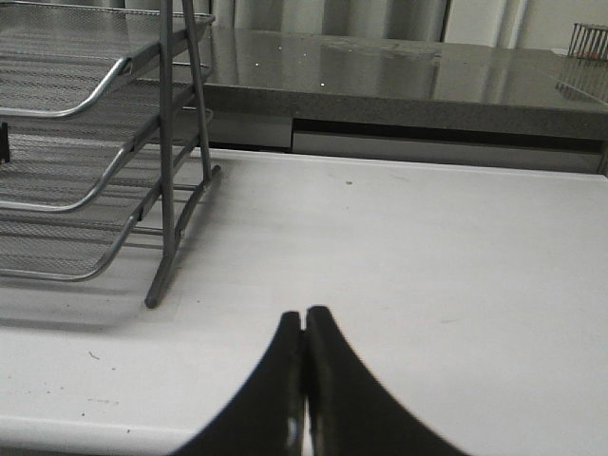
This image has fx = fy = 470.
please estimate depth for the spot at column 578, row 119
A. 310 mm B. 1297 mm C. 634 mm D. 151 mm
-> C.
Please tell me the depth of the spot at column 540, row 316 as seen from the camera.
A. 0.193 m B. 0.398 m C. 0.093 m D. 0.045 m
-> B.
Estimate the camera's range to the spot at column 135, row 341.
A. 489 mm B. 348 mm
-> B.
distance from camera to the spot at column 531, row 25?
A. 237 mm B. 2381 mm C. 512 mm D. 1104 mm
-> D.
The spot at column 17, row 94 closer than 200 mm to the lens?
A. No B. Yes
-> A.
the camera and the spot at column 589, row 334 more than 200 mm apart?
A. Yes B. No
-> A.
